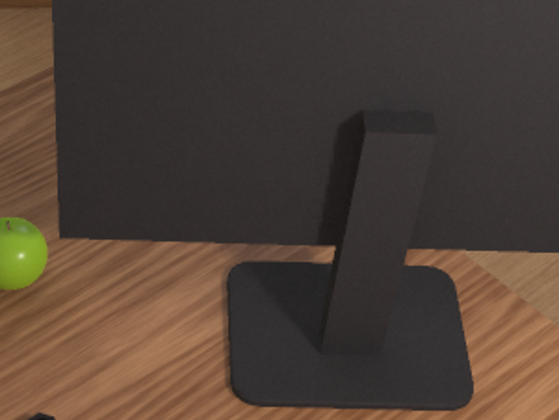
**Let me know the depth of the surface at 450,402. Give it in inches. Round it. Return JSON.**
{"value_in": 47}

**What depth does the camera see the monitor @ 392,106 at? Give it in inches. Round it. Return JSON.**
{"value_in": 41}

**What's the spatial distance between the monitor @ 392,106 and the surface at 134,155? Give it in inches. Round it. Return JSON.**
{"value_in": 8}

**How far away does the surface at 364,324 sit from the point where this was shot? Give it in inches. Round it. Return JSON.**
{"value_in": 47}

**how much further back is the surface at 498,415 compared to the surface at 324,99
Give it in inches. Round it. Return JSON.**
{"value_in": 7}

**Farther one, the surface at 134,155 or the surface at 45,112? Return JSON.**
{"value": "surface at 45,112"}

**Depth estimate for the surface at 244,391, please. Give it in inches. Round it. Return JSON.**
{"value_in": 46}

